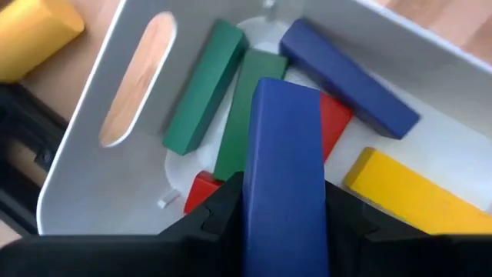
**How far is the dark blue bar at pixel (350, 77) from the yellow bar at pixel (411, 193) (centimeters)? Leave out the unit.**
6.6

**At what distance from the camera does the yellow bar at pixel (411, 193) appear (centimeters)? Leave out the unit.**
12.4

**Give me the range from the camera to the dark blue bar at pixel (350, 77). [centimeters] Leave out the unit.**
11.7

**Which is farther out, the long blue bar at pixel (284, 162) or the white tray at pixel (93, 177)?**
white tray

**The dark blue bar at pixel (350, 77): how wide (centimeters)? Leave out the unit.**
1.9

